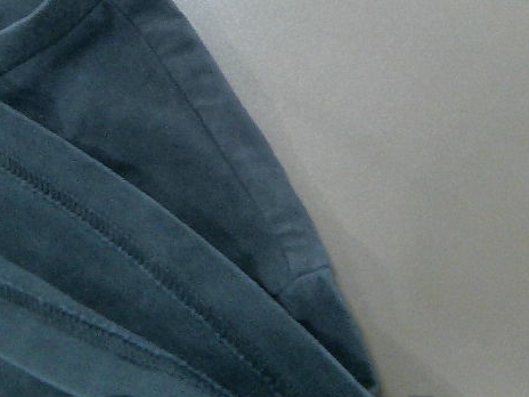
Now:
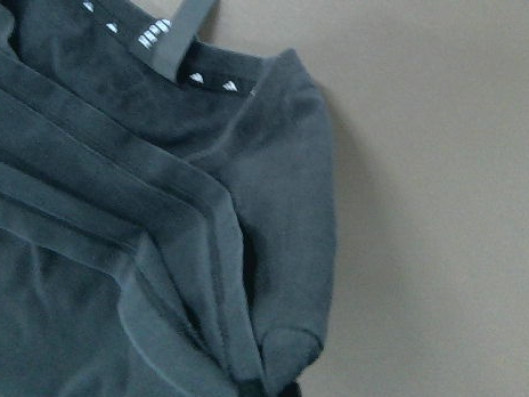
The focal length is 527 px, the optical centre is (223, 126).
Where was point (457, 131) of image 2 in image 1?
[458, 112]
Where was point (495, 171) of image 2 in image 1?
[515, 174]
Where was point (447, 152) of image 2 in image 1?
[443, 141]
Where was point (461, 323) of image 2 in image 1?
out of view
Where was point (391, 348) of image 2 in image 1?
out of view
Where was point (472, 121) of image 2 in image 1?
[480, 98]
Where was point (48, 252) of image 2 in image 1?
out of view
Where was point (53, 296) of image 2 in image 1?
out of view
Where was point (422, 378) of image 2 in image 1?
out of view
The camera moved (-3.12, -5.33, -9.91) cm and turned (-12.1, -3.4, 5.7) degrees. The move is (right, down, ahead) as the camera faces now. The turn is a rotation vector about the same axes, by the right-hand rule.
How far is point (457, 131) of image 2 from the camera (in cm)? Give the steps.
In image 1: (458, 112)
Lens distortion: small
Corrected for the turn = (458, 112) rotated by (12.1, 3.4, -5.7) degrees = (497, -31)
Disparity in y = -31 − 131 = -162 px
Pixels from centre = -31 − 126 = -157 px
Depth = (focal length × move down − pixels from centre × move ahead) / disparity = (527 × (-5.33) − (-157) × (-9.91)) / (-162) = (-2808.91 − 1555.87) / (-162) = -4364.78 / (-162) = 26.9 cm
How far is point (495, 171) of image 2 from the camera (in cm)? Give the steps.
In image 1: (515, 174)
Lens distortion: small
Corrected for the turn = (515, 174) rotated by (12.1, 3.4, -5.7) degrees = (558, 30)
Disparity in y = 30 − 171 = -141 px
Pixels from centre = 30 − 126 = -96 px
Depth = (focal length × move down − pixels from centre × move ahead) / disparity = (527 × (-5.33) − (-96) × (-9.91)) / (-141) = (-2808.91 − 951.36) / (-141) = -3760.27 / (-141) = 26.7 cm
